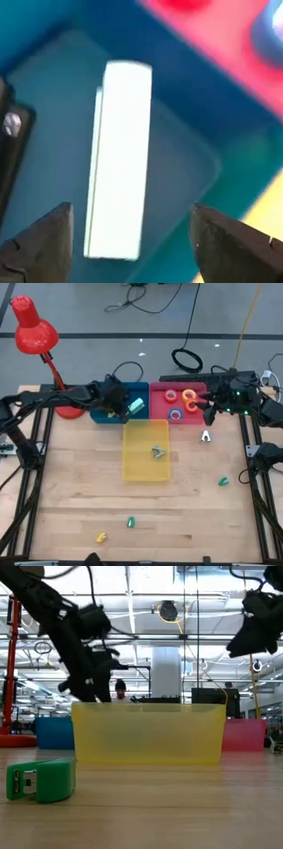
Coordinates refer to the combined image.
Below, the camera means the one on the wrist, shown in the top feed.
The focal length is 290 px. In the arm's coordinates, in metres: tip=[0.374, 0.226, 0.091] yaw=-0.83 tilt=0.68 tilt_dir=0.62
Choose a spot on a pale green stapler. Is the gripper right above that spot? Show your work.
Pale green stapler: at (118, 159)
Going straight down, the gripper lands at: (113, 225)
Error right in the picture: about 0.002 m
Error up in the picture: about 0.035 m
Picture right, in the arm's axes = (cos(yaw), sin(yaw)) = (cos(-0.83), sin(-0.83)) = (0.675, -0.738)
Picture up, in the arm's axes = (-sin(yaw), cos(yaw)) = (0.738, 0.675)
Move = error right * picture right + error up * picture up = 0.002 * (0.675, -0.738) + 0.035 * (0.738, 0.675) = (0.027, 0.022) m
Target = tip + move = (0.374, 0.226) + (0.027, 0.022) = (0.401, 0.248) m
Length of the move = sqrt(0.027^2 + 0.022^2) = 0.035 m
Lined up (within 0.02 m)? 0.035 >= 0.02, so no
